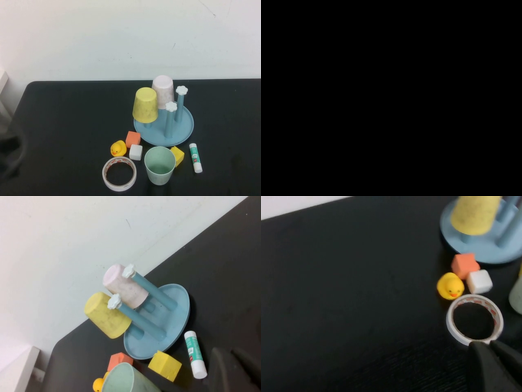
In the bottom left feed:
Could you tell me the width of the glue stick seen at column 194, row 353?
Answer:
0.7in
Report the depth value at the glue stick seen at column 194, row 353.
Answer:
13.3in
